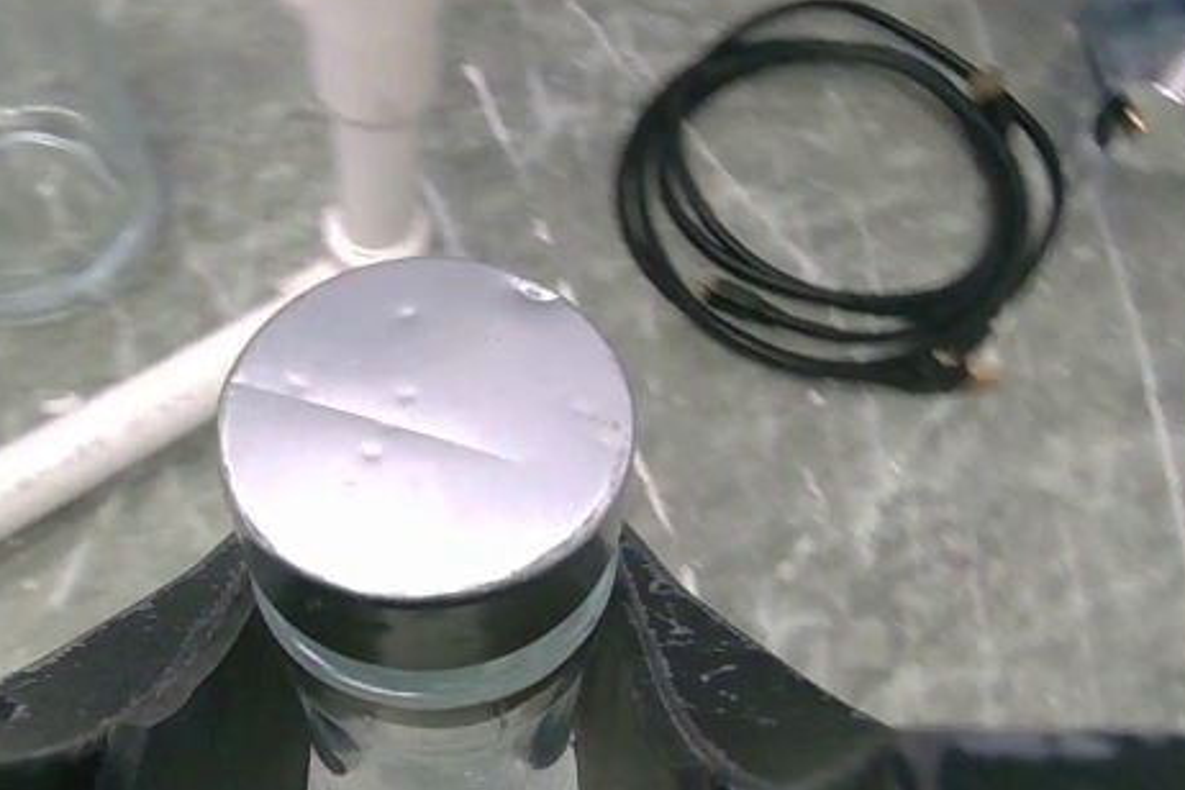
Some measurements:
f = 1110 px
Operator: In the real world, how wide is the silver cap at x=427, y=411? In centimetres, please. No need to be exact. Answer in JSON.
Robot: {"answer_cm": 3}
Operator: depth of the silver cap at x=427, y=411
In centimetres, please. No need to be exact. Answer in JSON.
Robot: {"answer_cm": 9}
